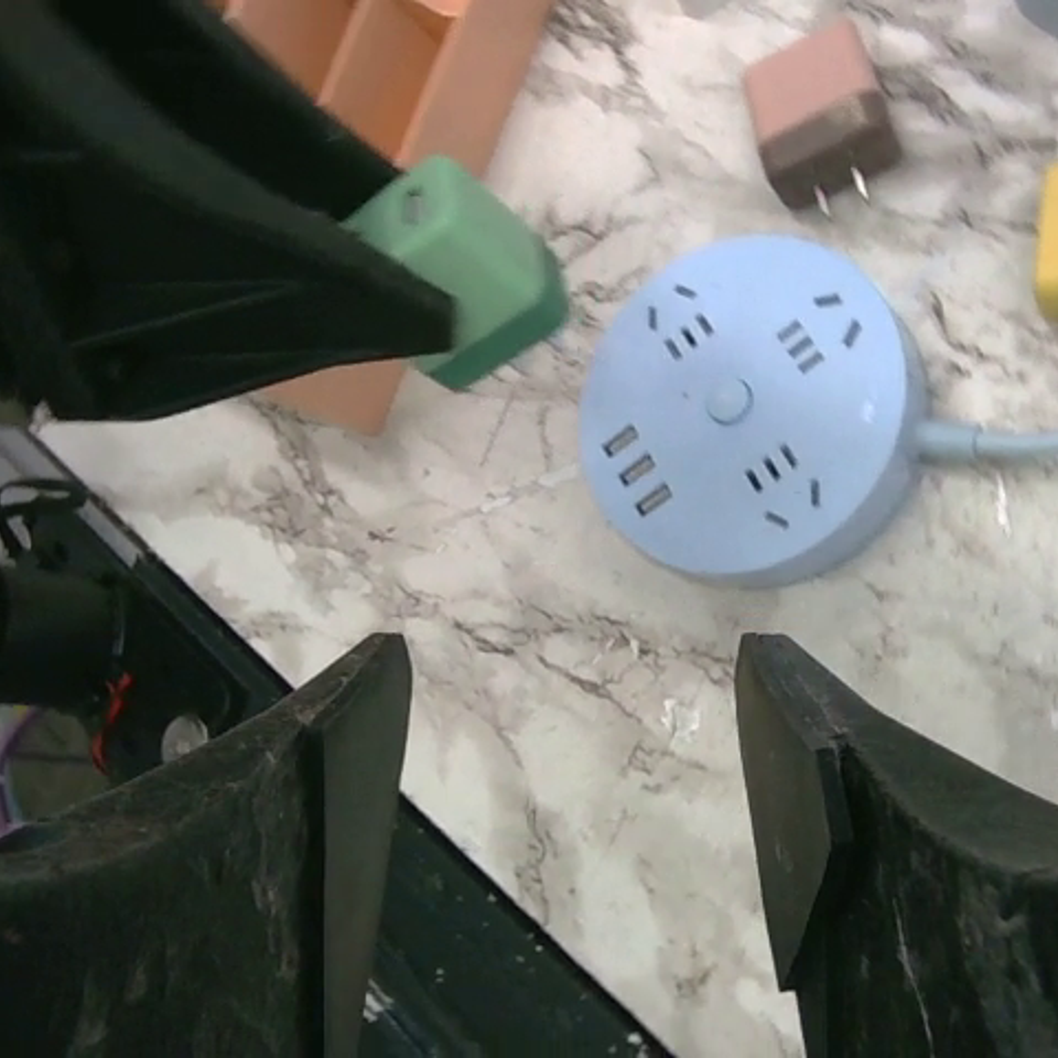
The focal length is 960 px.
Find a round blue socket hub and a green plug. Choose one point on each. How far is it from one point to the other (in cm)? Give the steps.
Round blue socket hub: pixel (752, 397), depth ≈ 28.9 cm
Green plug: pixel (435, 221), depth ≈ 20.6 cm
Difference across the image ≈ 8.4 cm
Depth difference = 28.9 - 20.6 = 8.3 cm
Straight-line distance = √(difference across the image² + depth difference²) = √(8.4² + 8.3²) = 11.8 cm
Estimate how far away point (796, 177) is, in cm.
30.6
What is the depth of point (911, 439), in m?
0.274
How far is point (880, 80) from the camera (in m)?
0.318
